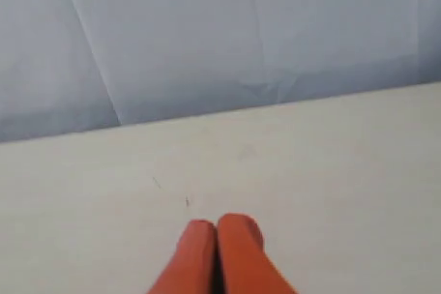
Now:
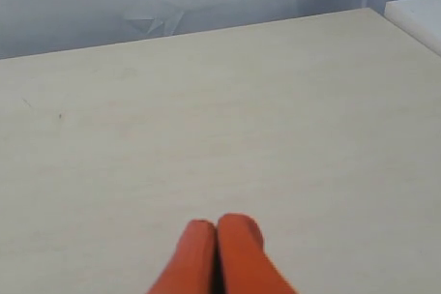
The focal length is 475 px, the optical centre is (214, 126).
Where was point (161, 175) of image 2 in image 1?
hidden
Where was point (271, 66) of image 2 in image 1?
[392, 154]
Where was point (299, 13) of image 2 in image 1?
[419, 74]
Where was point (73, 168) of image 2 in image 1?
hidden
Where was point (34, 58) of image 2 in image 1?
[158, 128]
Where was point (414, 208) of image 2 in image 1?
out of view
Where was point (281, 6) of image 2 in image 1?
[401, 69]
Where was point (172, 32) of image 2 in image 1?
[285, 95]
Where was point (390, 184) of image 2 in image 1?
out of view
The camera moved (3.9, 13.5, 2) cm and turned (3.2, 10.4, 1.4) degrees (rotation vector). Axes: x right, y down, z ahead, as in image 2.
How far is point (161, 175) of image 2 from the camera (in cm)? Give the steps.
Same point in image 1: hidden, so can't triangulate
Depth by eye ≈ 41.5 cm
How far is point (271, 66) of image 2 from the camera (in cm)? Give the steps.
Same point in image 1: (392, 154)
Lens distortion: small
With the camera's turn undone = (392, 154) rotated by (-3.2, -10.4, -1.4) degrees = (300, 176)
Parallax in y = 176 - 66 = 110 px
Pixels from centre = 176 - 126 = 50 px
Depth = (focal length * move down - pixels from centre * move ahead) / parallax = (475 * 13.5 - 50 * 2) / 110 = (6412.5 - 100) / 110 = 6312.5 / 110 = 57.4 cm
